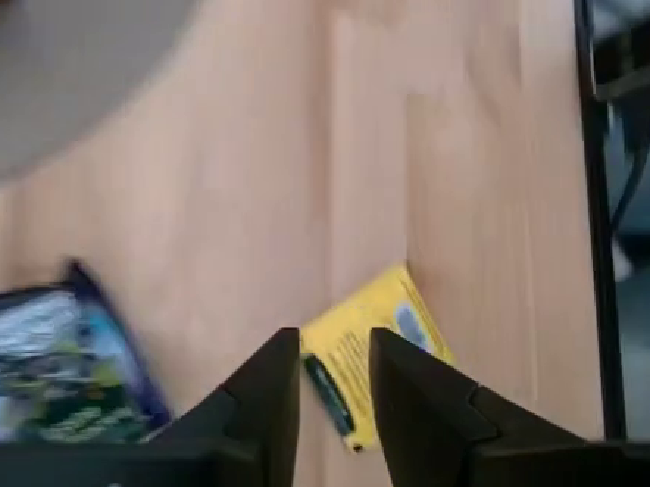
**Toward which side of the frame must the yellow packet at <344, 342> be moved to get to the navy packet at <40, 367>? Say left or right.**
left

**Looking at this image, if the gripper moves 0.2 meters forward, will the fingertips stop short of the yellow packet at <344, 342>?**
No

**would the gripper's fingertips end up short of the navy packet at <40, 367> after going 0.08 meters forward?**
No

